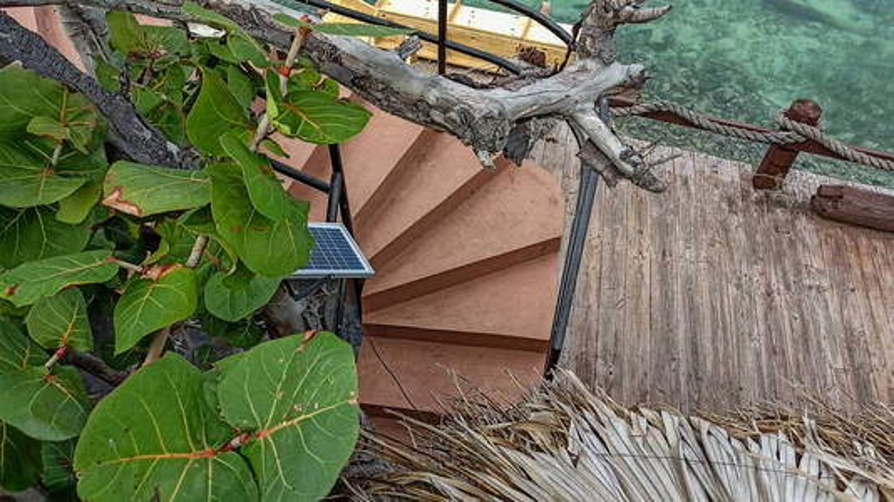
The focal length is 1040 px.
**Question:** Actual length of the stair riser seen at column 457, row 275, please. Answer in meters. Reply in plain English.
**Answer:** It measures roughly 0.90 metres.

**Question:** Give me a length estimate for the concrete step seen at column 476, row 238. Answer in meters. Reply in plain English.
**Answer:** Around 1.00 metres long.

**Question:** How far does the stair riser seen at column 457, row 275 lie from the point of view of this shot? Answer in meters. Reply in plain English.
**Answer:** I'd estimate 4.60 metres.

